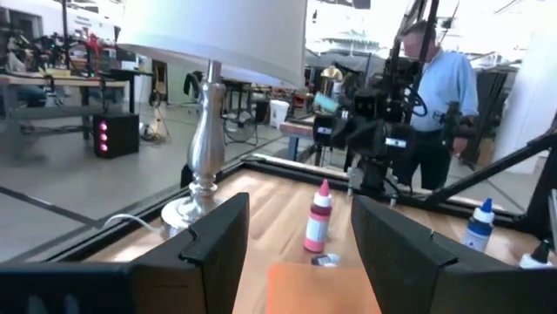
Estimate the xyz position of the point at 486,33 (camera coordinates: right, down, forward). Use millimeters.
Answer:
(3323, -2027, 4481)

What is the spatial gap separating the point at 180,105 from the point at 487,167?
19.842 ft

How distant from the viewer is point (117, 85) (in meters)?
4.174

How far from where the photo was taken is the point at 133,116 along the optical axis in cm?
386.4

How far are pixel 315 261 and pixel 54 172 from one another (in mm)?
3614

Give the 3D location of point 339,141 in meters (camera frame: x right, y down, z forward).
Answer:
(0.107, -0.033, 0.508)

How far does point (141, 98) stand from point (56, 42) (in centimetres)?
175.6

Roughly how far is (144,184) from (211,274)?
330.8 centimetres

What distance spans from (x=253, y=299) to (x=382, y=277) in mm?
304

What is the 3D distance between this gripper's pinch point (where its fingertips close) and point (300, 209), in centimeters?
52.3

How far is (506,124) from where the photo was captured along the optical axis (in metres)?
3.939

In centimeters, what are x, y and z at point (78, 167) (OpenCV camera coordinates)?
(-234.4, 9.3, 324.8)

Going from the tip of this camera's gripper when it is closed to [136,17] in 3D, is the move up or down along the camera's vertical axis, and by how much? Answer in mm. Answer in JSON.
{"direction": "up", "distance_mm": 176}

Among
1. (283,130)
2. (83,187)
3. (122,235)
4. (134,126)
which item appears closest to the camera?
(122,235)

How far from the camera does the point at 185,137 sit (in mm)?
5130

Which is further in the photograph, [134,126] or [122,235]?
[134,126]

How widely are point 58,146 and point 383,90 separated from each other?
4638 millimetres

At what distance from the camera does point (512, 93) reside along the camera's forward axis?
3894mm

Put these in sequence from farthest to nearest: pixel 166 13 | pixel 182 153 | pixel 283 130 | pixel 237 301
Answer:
1. pixel 182 153
2. pixel 283 130
3. pixel 237 301
4. pixel 166 13

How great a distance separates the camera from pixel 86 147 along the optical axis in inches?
155.88

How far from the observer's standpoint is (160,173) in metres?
3.396

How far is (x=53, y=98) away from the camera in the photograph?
360.4 cm

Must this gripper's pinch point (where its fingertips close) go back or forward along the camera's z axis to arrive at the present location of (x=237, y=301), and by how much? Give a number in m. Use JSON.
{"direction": "forward", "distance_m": 0.232}

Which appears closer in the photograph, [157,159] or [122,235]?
[122,235]

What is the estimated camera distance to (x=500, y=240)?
603mm

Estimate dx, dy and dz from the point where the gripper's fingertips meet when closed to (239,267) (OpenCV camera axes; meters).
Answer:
(-0.023, 0.015, -0.021)

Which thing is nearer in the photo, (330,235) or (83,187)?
(330,235)
